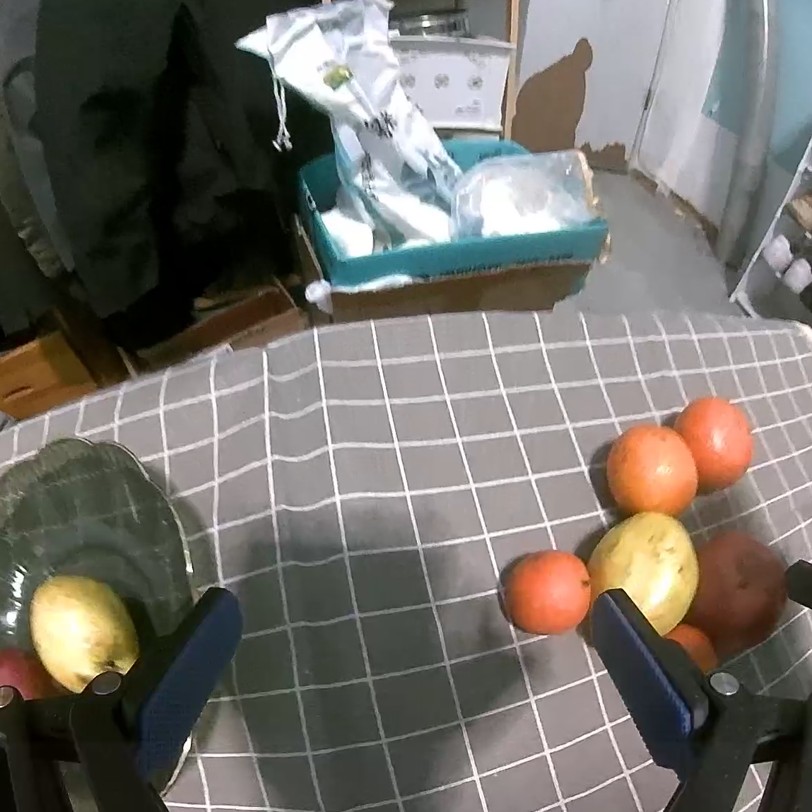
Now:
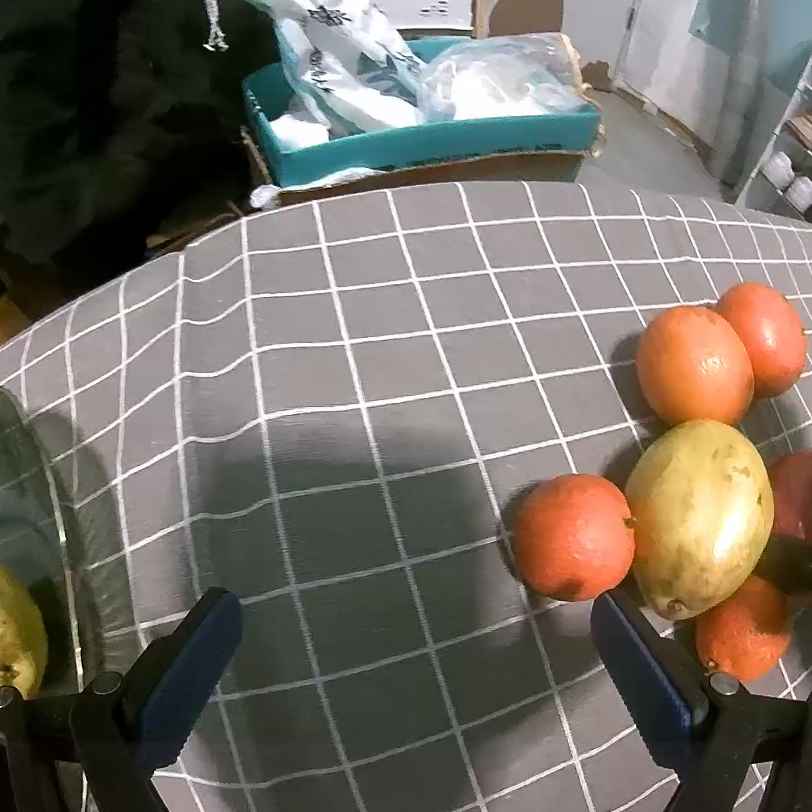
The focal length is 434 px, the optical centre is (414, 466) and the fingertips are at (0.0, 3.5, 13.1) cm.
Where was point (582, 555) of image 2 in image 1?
[552, 605]
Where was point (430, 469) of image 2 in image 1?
[452, 541]
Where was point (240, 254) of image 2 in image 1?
[314, 362]
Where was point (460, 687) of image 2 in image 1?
[465, 692]
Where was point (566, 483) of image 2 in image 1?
[544, 556]
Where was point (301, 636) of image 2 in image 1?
[360, 648]
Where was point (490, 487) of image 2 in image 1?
[492, 556]
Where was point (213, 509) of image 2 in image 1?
[299, 558]
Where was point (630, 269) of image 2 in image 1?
[614, 386]
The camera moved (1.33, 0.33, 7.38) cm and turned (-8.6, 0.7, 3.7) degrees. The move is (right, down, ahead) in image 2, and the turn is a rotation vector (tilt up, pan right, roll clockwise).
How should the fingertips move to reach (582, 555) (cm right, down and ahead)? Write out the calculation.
Match in image 1: (552, 605)
Lens distortion: small
Corrected for the turn = (552, 605) rotated by (8.6, -0.7, -3.7) degrees = (548, 527)
Shift in x = 548 - 582 = -34 px
Pixels from centre = 548 - 414 = 134 px
Depth = (focal length × move right - pixels from centre × move ahead) / shift = (434 × 1.33 - 134 × 7.38) / (-34) = (577.22 - 988.92) / (-34) = -411.7 / (-34) = 12.1 cm
Right of the camera ≈ 5.0 cm
Down from the camera ≈ 2.7 cm
From the fingertips = (right, down, depth) - fingertips = (5.0, 2.7, 12.1) - (0.0, 3.5, 13.1) = (5.0, -0.8, -1.0) cm
Between the fingers? no
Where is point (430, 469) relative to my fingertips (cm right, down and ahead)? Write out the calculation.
Match in image 1: (452, 541)
Lens distortion: small
Corrected for the turn = (452, 541) rotated by (8.6, -0.7, -3.7) degrees = (449, 473)
Shift in x = 449 - 430 = 19 px
Pixels from centre = 449 - 414 = 35 px
Depth = (focal length × move right - pixels from centre × move ahead) / shift = (434 × 1.33 - 35 × 7.38) / 19 = (577.22 - 258.3) / 19 = 318.92 / 19 = 16.8 cm
Right of the camera = (x - centre x) × depth / focal length = (430 - 414) × 16.8 / 434 = 0.6 cm
Down from the camera = (y - centre y) × depth / focal length = (469 - 466) × 16.8 / 434 = 0.1 cm
From the fingertips = (right, down, depth) - fingertips = (0.6, 0.1, 16.8) - (0.0, 3.5, 13.1) = (0.6, -3.4, 3.7) cm
Between the fingers? no
